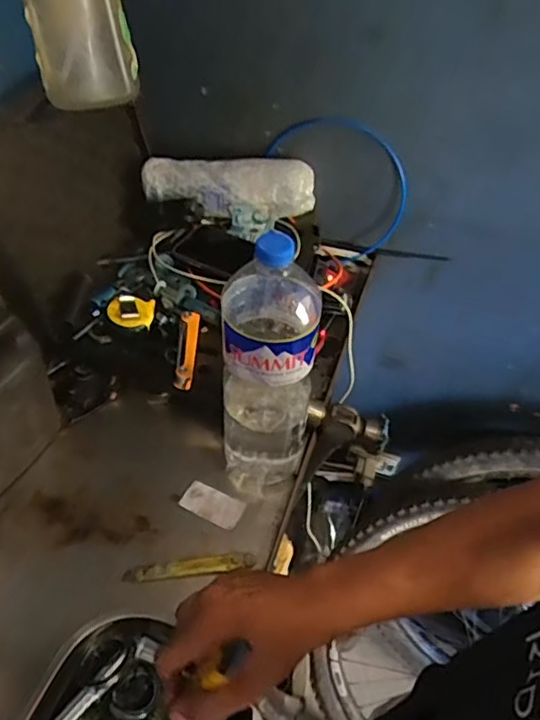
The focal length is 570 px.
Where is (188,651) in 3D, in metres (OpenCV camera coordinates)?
(-0.062, 0.223, 0.438)

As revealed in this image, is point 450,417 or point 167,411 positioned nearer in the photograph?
point 167,411

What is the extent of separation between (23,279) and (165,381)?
0.20 meters

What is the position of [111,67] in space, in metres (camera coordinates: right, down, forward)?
(-0.096, -0.177, 0.348)

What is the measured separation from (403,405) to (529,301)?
345 mm

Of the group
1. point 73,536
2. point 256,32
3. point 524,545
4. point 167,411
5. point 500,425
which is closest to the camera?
point 524,545

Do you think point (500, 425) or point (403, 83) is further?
point (500, 425)

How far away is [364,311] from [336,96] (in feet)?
1.16

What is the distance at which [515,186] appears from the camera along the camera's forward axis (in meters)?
0.78

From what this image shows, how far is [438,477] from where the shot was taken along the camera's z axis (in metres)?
1.06

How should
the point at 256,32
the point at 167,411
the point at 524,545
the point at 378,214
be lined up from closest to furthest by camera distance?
the point at 524,545 → the point at 167,411 → the point at 256,32 → the point at 378,214

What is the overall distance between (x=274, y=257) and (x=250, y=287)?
93mm

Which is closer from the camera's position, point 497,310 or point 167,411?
point 167,411

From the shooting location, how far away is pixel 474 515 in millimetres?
424

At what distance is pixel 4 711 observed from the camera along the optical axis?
0.51 m

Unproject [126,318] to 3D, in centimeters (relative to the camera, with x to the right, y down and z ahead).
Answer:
(-17.7, -5.2, 70.8)

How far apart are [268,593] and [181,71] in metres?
0.72

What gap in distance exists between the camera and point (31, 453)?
647 mm

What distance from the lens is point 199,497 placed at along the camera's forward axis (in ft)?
2.11

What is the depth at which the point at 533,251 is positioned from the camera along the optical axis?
854 mm

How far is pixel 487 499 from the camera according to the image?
0.43 meters

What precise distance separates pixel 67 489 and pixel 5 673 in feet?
0.61

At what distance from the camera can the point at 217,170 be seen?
0.82m
